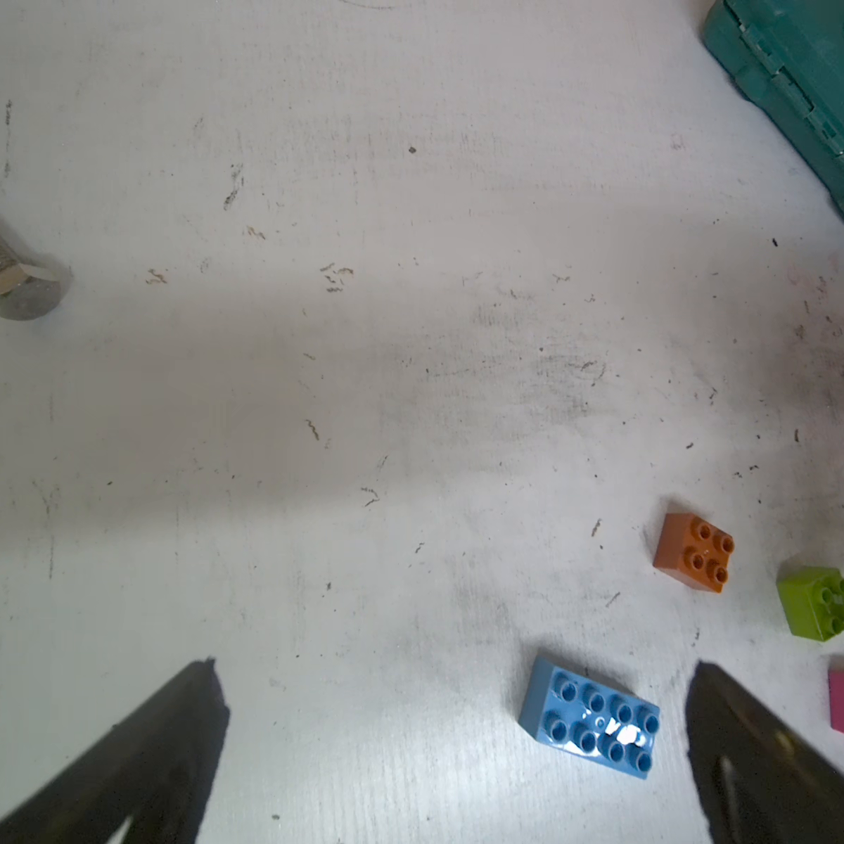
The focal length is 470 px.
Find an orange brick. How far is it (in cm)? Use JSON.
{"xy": [693, 543], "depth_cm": 26.2}
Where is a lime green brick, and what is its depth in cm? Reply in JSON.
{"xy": [815, 590], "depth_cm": 27.8}
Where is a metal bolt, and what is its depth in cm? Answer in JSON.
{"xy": [22, 288], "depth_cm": 19.1}
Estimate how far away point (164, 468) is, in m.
0.21
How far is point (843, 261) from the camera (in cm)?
37.0
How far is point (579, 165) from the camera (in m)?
0.31
